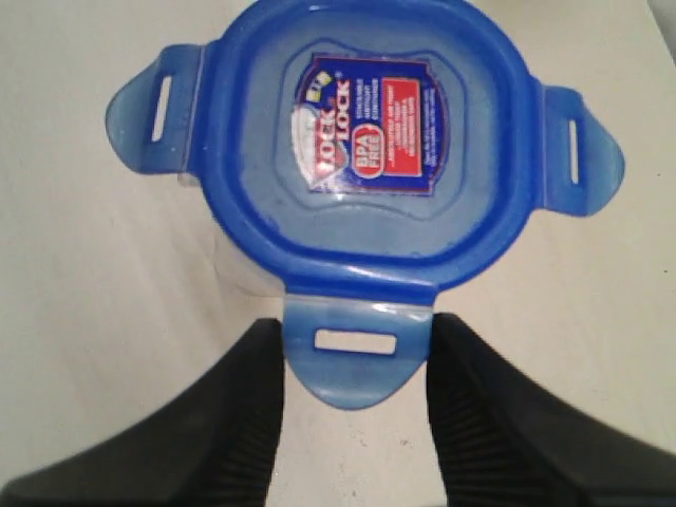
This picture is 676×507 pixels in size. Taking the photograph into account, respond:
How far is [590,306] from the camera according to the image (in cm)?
34.0

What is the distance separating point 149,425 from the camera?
0.240 ft

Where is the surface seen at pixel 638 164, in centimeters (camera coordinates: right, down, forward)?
(21.0, -4.7, 36.6)

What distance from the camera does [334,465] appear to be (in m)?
0.28

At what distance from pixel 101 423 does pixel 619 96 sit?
0.38 m

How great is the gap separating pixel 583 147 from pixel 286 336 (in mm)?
90

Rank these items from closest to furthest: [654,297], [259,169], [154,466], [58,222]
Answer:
[154,466], [259,169], [58,222], [654,297]

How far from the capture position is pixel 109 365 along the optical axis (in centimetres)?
25.9

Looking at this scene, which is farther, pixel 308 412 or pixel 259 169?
pixel 308 412

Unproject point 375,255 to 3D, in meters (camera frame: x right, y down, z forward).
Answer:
(0.009, 0.005, 0.118)

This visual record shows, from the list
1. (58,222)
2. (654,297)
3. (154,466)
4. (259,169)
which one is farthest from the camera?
(654,297)

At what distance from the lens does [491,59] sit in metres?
0.13

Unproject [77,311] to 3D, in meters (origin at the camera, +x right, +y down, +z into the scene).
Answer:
(-0.128, 0.039, 0.258)

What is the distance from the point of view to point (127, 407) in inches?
10.20

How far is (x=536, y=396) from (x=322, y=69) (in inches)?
3.30

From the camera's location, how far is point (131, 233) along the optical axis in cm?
27.0

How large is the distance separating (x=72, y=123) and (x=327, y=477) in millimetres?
229

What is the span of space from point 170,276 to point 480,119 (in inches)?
7.66

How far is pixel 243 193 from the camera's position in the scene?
11.6 cm

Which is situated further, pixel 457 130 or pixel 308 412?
pixel 308 412

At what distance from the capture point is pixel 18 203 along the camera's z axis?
25.7 cm

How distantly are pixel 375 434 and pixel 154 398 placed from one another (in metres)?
0.12
